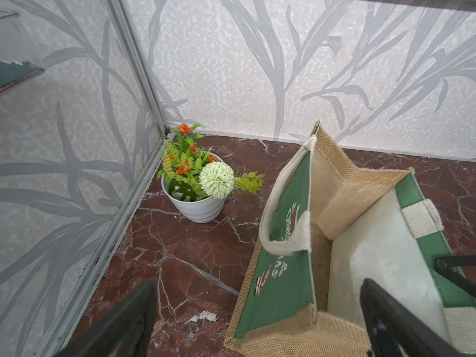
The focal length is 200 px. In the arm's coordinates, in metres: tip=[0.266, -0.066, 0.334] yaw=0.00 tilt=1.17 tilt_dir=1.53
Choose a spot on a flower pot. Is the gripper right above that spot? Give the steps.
Flower pot: pixel (203, 211)
Going straight down, the gripper lands at: (245, 339)
Offset right in the image ≈ -0.094 m
Offset up in the image ≈ 0.189 m
Image right, in the arm's axes = (cos(yaw), sin(yaw)) = (cos(0.00), sin(0.00)) = (1.000, 0.000)
Image up, in the arm's axes = (-sin(yaw), cos(yaw)) = (0.000, 1.000)
Move = offset right * image right + offset up * image up = -0.094 * (1.000, 0.000) + 0.189 * (0.000, 1.000) = (-0.094, 0.189) m
Goal = tip + move = (0.266, -0.066) + (-0.094, 0.189) = (0.172, 0.123) m
Length of the move = sqrt((-0.094)^2 + 0.189^2) = 0.211 m
Lined up (within 0.02 m)? 0.211 >= 0.02, so no
